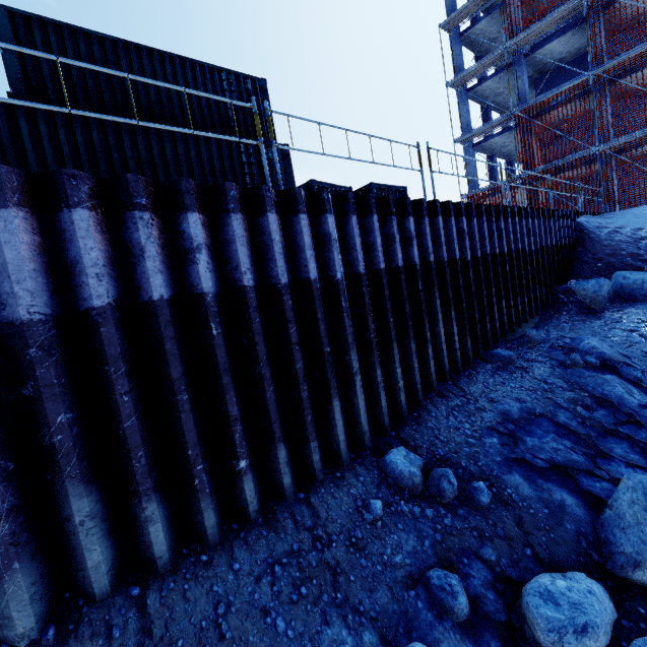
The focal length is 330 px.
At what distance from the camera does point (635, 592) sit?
3.75 m

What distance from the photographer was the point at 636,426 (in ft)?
18.9

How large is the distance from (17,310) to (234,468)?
257cm

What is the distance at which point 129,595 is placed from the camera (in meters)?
3.02

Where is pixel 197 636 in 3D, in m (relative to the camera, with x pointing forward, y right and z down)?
(2.94, -1.14, 2.84)

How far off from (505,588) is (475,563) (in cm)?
35

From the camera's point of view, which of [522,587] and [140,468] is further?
[522,587]

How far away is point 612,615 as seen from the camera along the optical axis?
325cm

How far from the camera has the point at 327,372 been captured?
464cm

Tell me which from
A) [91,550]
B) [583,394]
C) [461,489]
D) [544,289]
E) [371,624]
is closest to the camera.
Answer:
[91,550]

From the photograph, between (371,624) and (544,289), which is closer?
(371,624)

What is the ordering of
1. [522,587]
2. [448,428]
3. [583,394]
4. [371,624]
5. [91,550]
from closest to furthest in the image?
1. [91,550]
2. [371,624]
3. [522,587]
4. [448,428]
5. [583,394]

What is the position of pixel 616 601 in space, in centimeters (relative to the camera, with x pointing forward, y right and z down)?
(370, 335, 318)

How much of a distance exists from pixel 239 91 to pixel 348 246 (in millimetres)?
7589

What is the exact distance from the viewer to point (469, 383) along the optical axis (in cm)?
666

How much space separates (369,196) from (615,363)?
21.6ft

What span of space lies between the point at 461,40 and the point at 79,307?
33.1 meters

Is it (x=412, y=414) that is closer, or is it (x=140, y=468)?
(x=140, y=468)

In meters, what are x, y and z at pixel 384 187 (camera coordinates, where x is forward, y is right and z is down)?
(13.87, 2.60, -5.80)

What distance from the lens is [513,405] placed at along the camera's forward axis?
615 cm

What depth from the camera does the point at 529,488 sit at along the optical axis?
4.65m

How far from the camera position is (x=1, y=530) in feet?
8.31

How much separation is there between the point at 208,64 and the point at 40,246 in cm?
886
